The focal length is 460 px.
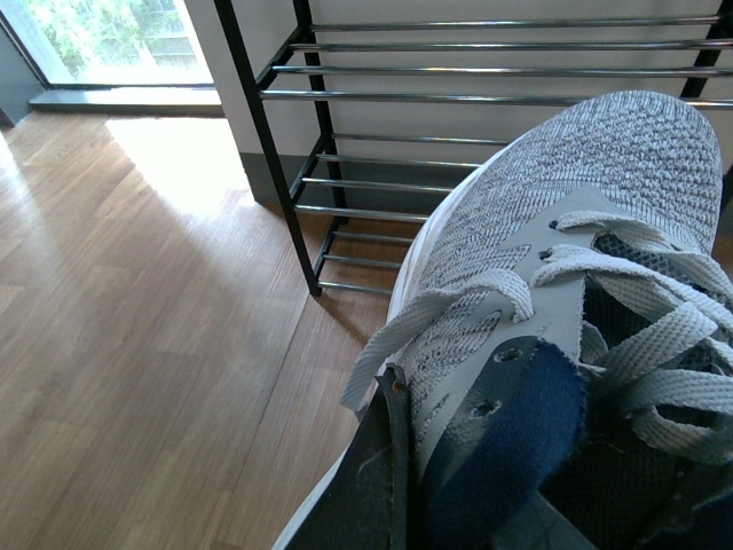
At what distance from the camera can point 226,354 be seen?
729mm

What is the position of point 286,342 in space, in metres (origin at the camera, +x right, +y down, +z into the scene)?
(-0.127, 0.097, 0.735)

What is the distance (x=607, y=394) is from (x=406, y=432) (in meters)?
0.046

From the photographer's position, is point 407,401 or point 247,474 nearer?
point 407,401

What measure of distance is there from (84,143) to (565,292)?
1432 mm

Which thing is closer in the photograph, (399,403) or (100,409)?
(399,403)

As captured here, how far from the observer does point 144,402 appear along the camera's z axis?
0.688 metres

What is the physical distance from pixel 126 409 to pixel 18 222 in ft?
2.064

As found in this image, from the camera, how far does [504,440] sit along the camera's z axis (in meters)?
0.061

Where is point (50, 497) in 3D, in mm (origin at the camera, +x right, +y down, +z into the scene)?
(-427, 293, 613)

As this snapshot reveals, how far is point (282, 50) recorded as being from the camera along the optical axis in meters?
0.533

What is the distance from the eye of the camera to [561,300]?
8.5cm

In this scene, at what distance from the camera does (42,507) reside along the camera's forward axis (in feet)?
1.990

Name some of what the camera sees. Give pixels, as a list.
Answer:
- shoe rack [481,69]

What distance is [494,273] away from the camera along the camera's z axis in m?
0.097

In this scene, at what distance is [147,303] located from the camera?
2.682 feet

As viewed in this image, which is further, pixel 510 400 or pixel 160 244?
pixel 160 244

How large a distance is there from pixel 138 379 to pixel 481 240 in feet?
2.382
